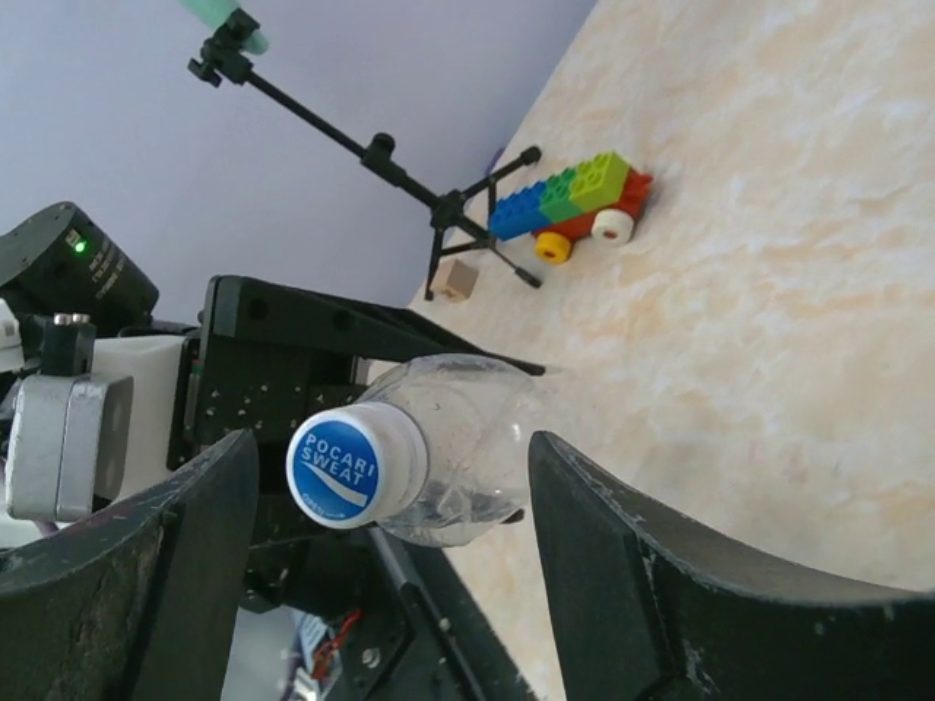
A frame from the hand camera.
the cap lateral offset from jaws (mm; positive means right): -9
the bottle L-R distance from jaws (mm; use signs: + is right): +3
